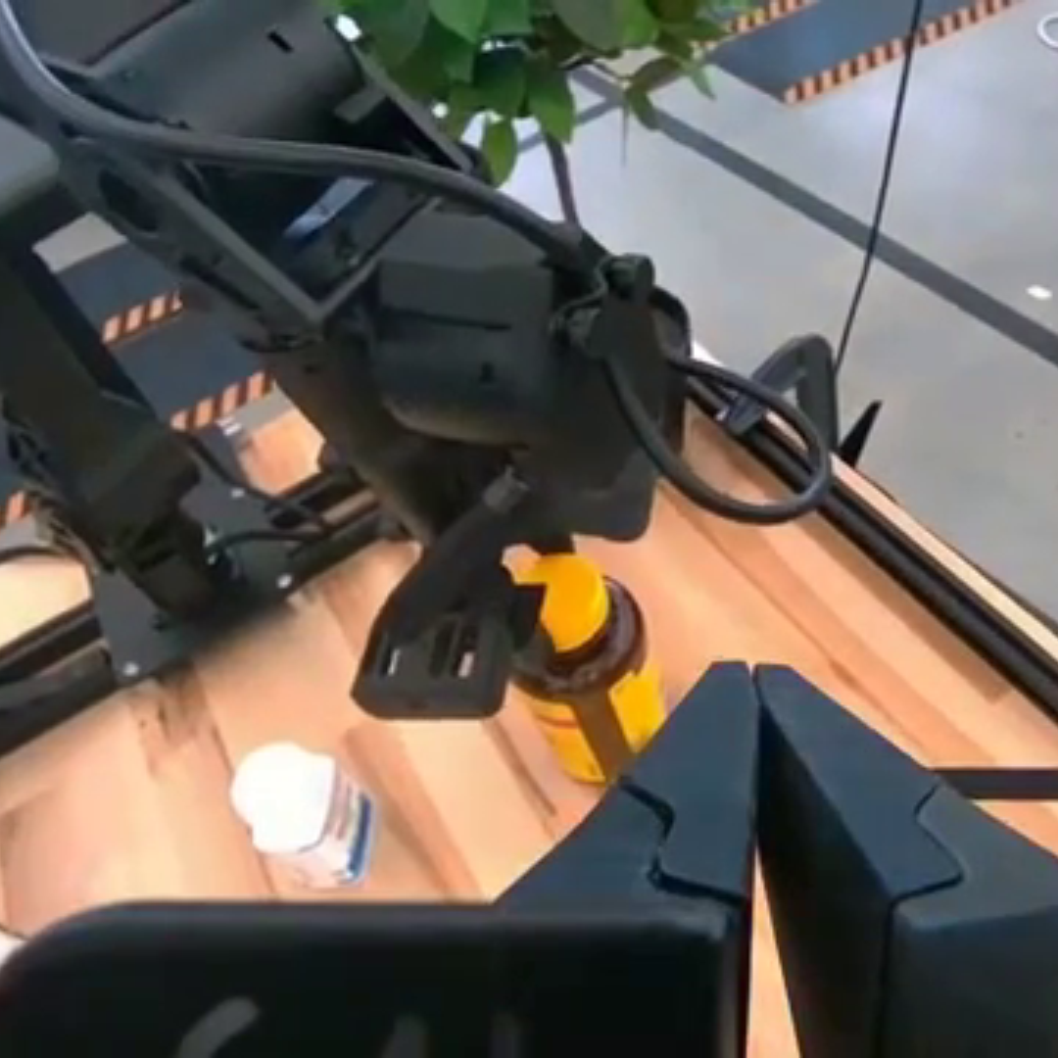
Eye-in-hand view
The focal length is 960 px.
the white-capped medicine bottle located at [301, 803] how wide
(in mm) 70 mm
how far apart the yellow cap located at [574, 612] and the white-capped medicine bottle located at [301, 803]
(in mm) 170 mm
Please report the distance between the lens and the white-capped medicine bottle located at [301, 803]. (in mm) 463 mm
